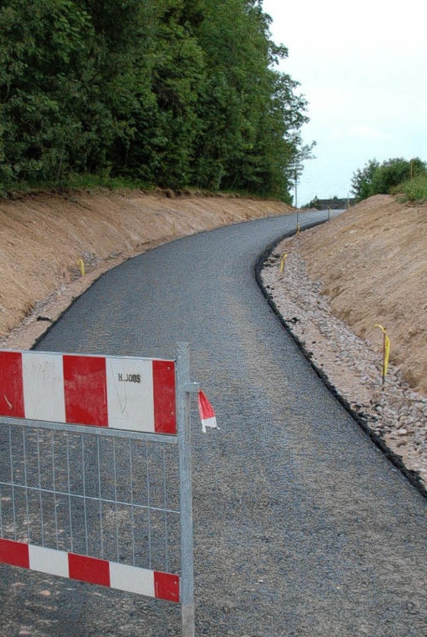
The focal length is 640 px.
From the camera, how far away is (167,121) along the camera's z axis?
33281 mm

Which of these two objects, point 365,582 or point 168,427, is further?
point 365,582

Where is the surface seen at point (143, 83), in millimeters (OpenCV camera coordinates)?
(-3219, -10844, 29391)

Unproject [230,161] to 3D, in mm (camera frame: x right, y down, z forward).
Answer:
(1255, -11611, 46938)

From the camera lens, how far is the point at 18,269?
16359mm

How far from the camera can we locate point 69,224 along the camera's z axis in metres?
22.4

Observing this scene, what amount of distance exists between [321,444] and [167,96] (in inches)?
1169

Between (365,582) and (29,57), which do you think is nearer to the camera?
(365,582)

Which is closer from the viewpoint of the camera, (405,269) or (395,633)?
(395,633)

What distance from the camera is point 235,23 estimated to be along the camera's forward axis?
4309cm

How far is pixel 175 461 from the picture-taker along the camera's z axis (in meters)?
6.36

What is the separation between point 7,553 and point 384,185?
101ft

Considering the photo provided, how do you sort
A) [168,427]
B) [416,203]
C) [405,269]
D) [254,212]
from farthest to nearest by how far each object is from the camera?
[254,212]
[416,203]
[405,269]
[168,427]

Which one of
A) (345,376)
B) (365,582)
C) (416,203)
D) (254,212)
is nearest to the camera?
(365,582)

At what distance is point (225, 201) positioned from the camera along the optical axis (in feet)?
140

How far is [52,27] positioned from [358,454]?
56.1ft

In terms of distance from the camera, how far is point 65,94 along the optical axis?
20344 mm

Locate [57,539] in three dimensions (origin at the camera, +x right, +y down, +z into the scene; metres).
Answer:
(-1.17, 1.66, 4.79)

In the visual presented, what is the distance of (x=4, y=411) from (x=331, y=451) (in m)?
3.81

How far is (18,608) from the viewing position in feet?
13.2

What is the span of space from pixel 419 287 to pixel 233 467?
6.79m

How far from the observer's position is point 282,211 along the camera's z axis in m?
49.9

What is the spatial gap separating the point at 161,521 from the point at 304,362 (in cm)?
539
